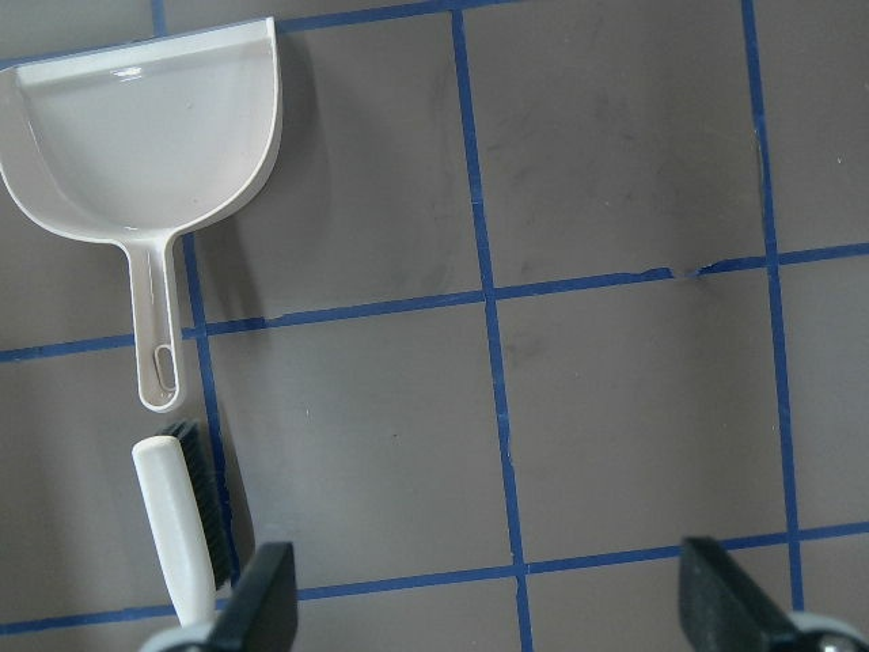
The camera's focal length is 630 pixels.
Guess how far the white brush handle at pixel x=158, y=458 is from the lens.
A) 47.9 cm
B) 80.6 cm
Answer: A) 47.9 cm
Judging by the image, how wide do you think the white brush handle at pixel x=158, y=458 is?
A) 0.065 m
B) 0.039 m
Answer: B) 0.039 m
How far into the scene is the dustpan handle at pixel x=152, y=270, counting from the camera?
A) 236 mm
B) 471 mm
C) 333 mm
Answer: B) 471 mm
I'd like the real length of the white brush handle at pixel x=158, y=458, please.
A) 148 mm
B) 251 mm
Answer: A) 148 mm
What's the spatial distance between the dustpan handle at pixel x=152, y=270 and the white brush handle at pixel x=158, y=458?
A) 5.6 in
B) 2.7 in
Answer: A) 5.6 in
